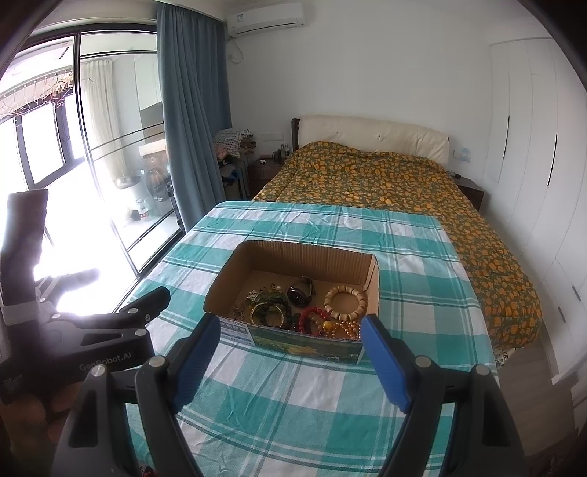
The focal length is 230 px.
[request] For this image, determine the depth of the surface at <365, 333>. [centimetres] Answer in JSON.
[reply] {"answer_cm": 12.5}
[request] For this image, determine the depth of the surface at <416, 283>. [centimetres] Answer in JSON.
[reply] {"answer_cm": 48.1}
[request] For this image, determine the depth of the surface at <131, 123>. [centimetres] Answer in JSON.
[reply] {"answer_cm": 207.0}
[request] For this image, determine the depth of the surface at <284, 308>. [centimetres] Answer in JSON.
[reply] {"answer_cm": 45.1}
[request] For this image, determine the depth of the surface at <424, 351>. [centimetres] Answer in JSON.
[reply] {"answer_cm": 34.2}
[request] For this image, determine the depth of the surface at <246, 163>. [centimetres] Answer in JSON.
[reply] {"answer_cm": 242.3}
